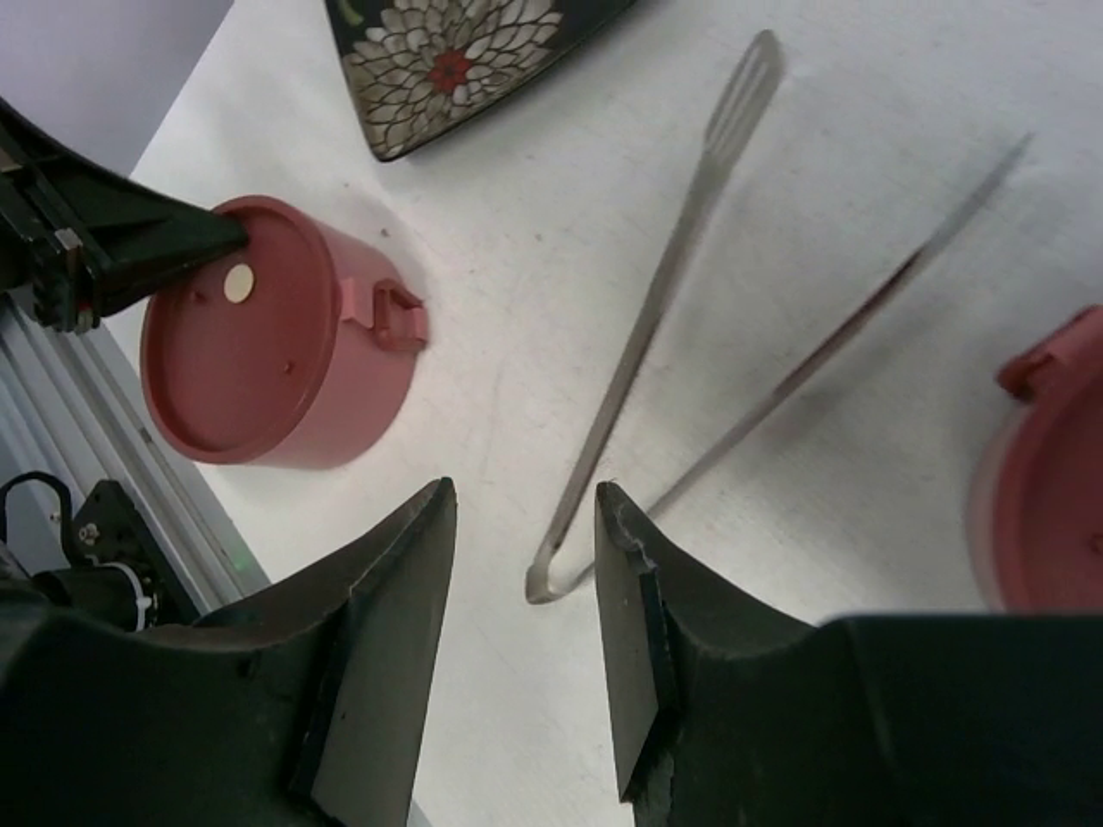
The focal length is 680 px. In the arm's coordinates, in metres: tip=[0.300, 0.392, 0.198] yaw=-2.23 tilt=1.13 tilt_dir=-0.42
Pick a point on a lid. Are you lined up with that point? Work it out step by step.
Lid: at (238, 336)
Where the gripper would land, going straight down: (709, 525)
Offset right in the picture ~ -0.236 m
Offset up in the picture ~ 0.101 m
Picture right, in the arm's axes = (cos(yaw), sin(yaw)) = (cos(-2.23), sin(-2.23)) = (-0.612, -0.790)
Picture up, in the arm's axes = (-sin(yaw), cos(yaw)) = (0.790, -0.612)
Move = offset right * picture right + offset up * picture up = -0.236 * (-0.612, -0.790) + 0.101 * (0.790, -0.612) = (0.224, 0.125) m
Goal = tip + move = (0.300, 0.392) + (0.224, 0.125) = (0.524, 0.517) m
Length of the move = sqrt(0.224**2 + 0.125**2) = 0.257 m
Lined up (within 0.02 m)? 0.257 >= 0.02, so no
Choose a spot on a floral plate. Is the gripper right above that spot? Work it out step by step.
Floral plate: at (426, 64)
Where the gripper would land, going straight down: (709, 525)
Offset right in the picture ~ -0.151 m
Offset up in the picture ~ 0.268 m
Picture right, in the arm's axes = (cos(yaw), sin(yaw)) = (cos(-2.23), sin(-2.23)) = (-0.612, -0.790)
Picture up, in the arm's axes = (-sin(yaw), cos(yaw)) = (0.790, -0.612)
Move = offset right * picture right + offset up * picture up = -0.151 * (-0.612, -0.790) + 0.268 * (0.790, -0.612) = (0.304, -0.045) m
Goal = tip + move = (0.300, 0.392) + (0.304, -0.045) = (0.604, 0.347) m
Length of the move = sqrt(0.304**2 + (-0.045)**2) = 0.307 m
Lined up (within 0.02 m)? 0.307 >= 0.02, so no
